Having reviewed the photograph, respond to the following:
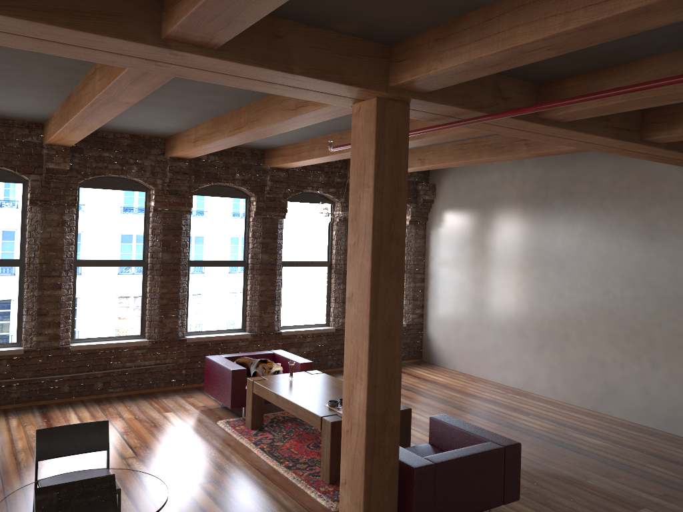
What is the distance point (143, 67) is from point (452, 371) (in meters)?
7.69

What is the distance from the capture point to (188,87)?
5083 mm

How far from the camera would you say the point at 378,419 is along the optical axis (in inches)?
156

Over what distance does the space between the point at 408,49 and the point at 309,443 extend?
4.14 metres

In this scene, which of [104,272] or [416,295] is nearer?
[104,272]

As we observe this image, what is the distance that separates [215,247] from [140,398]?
2265 mm

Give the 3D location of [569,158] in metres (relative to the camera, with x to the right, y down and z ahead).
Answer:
(3.12, -0.96, 8.08)

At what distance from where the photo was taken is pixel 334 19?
339cm

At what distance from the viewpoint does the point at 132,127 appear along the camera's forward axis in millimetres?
7139

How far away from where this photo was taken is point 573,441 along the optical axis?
253 inches

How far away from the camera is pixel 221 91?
521 cm

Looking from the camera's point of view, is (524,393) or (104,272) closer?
(104,272)

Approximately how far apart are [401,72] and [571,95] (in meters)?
1.48

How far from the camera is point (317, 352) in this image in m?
9.26

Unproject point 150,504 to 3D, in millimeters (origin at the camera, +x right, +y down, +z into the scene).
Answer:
(-854, 1233, 2641)

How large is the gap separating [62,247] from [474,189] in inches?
240

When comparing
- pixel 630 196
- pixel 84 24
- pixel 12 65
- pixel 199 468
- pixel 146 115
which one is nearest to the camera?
pixel 84 24

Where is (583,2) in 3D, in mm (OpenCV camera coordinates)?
(1080, -1012, 2640)

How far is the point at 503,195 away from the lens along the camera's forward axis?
29.6 ft

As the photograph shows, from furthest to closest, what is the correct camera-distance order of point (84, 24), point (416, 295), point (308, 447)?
point (416, 295), point (308, 447), point (84, 24)

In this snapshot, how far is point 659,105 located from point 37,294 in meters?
6.80

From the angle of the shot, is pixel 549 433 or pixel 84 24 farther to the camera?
pixel 549 433

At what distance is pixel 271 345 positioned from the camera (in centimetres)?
883
